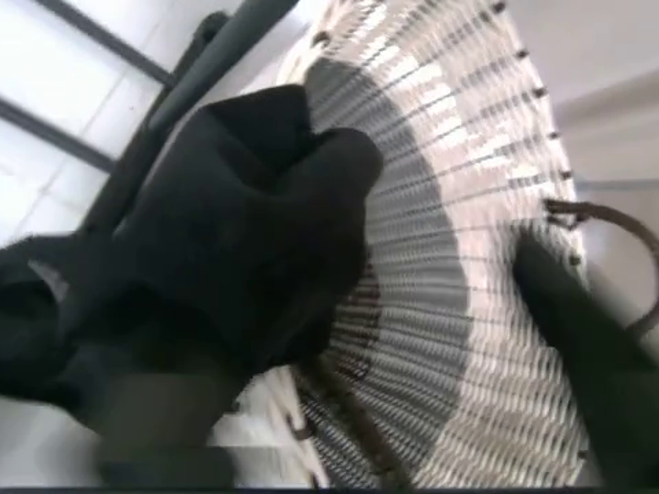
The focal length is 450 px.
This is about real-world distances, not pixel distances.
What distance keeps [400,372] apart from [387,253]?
0.144 m

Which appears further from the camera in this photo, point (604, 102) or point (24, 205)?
point (604, 102)

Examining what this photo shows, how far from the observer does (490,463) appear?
42.5 centimetres

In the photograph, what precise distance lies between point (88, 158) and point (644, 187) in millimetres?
1063

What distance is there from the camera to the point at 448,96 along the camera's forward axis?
1.294ft

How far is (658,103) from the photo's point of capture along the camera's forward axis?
2.335 feet

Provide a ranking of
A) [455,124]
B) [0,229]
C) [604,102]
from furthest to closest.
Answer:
[604,102], [0,229], [455,124]

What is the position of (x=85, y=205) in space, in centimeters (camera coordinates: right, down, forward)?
(-30.8, -5.3, 57.4)

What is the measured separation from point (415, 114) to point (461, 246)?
0.483ft

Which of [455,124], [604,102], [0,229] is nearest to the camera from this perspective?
[455,124]

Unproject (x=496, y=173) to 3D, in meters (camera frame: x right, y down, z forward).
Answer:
(0.156, -0.069, 0.408)

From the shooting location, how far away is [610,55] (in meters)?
0.663

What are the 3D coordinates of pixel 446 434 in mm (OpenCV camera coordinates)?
(126, 200, 466)

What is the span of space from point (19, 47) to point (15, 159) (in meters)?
0.132

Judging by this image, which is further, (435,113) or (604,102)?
(604,102)

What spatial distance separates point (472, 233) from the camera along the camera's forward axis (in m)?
0.453

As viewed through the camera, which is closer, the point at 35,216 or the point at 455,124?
the point at 455,124

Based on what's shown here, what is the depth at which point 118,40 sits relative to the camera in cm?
58.2

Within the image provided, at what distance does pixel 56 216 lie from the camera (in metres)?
0.558

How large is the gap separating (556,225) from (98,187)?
0.538 meters

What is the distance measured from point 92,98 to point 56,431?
16.59 inches

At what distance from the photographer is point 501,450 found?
42.5 cm

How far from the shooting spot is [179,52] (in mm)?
624
